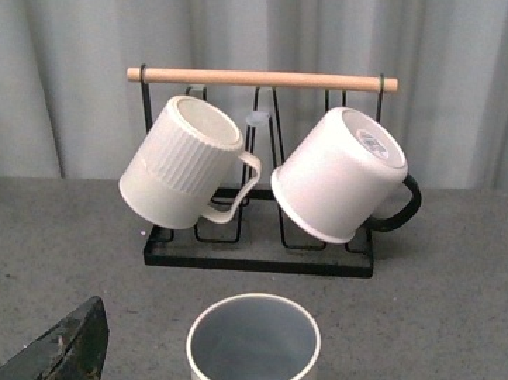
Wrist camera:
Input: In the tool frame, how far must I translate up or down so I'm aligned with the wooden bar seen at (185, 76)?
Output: 4.1 in down.
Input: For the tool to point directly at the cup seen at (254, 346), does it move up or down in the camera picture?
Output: Down.
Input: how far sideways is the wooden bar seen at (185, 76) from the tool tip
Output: 3.9 in to the left.
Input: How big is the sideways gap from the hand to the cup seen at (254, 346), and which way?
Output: 1.1 in to the left.
